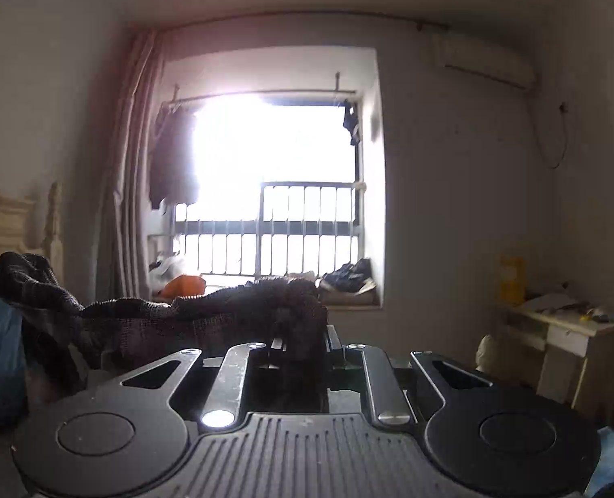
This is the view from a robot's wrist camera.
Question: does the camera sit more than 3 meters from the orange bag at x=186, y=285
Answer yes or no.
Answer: no

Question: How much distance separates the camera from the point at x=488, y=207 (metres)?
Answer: ~1.56 meters

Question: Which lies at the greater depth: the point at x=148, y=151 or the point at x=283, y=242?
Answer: the point at x=283, y=242

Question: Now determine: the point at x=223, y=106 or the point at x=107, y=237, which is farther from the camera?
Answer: the point at x=223, y=106

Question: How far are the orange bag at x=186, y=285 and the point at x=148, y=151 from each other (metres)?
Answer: ~0.97 meters

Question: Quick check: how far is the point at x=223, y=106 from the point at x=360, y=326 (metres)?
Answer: ~2.01 meters

